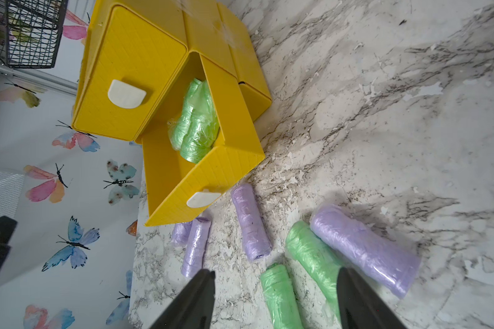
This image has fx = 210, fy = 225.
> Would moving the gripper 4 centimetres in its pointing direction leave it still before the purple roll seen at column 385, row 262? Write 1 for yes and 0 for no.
1
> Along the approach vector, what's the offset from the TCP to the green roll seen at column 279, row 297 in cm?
9.7 centimetres
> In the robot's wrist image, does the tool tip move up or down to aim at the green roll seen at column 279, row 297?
down
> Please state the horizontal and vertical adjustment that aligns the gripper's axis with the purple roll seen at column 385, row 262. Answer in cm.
10.0 centimetres right, then 6.6 centimetres down
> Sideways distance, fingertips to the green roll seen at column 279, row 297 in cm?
1.1 centimetres right
